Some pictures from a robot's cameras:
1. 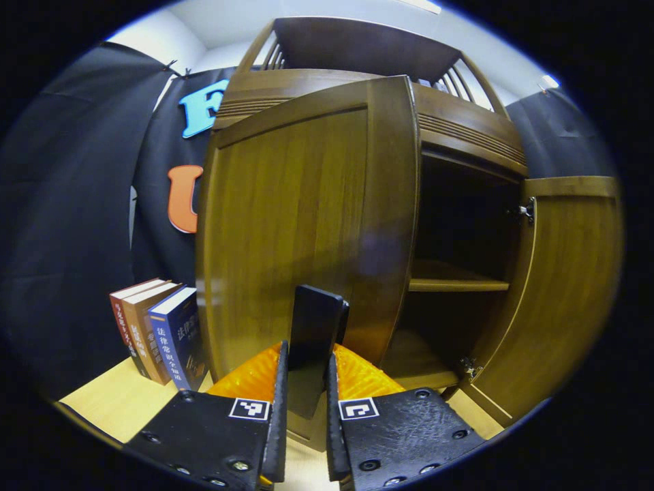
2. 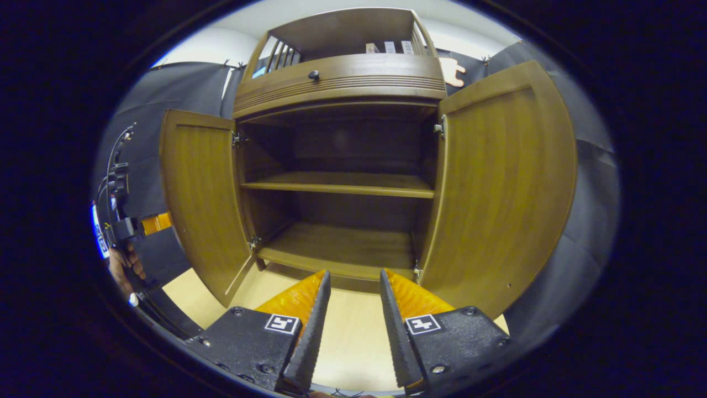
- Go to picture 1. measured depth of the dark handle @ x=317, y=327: 0.11 m
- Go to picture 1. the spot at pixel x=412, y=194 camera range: 0.11 m
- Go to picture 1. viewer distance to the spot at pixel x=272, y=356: 0.11 m
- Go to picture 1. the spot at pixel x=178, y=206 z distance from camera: 0.63 m
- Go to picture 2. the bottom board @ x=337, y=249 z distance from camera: 0.61 m
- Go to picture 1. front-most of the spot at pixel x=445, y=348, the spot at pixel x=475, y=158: the spot at pixel x=475, y=158
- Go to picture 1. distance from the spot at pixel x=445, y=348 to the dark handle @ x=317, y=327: 0.55 m
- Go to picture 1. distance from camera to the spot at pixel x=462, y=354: 0.38 m
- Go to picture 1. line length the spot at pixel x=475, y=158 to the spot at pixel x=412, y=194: 0.26 m
